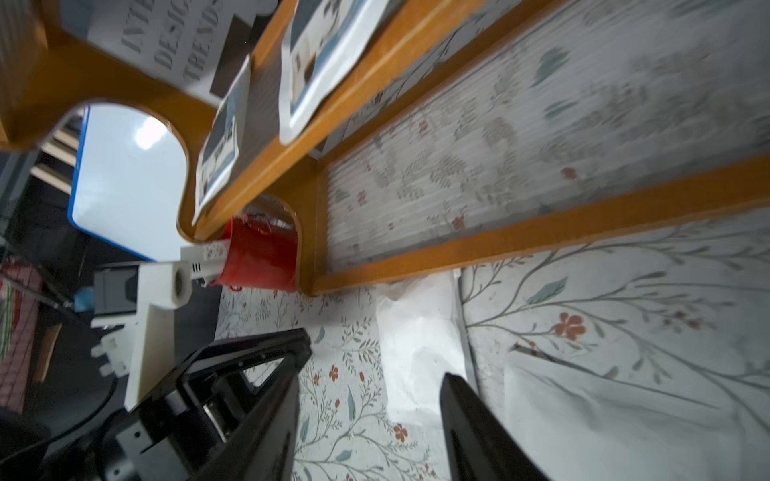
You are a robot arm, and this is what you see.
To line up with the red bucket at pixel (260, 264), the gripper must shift left.
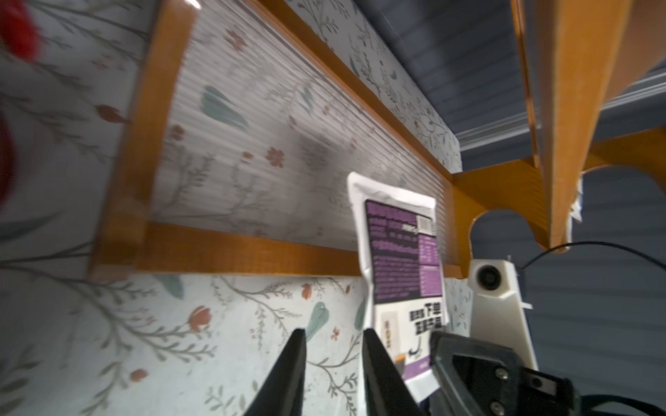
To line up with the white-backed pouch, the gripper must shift right.
